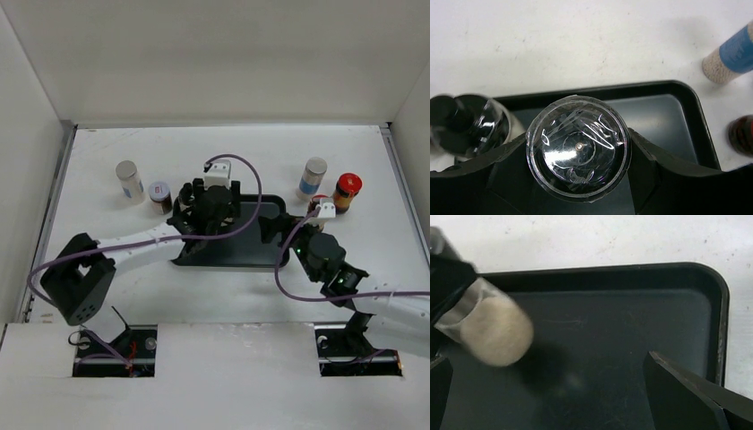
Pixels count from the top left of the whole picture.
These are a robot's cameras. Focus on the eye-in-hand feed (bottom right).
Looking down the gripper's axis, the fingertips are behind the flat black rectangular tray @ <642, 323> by 12.0 centimeters.
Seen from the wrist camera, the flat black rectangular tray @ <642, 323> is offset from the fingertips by 8.6 centimeters to the right.
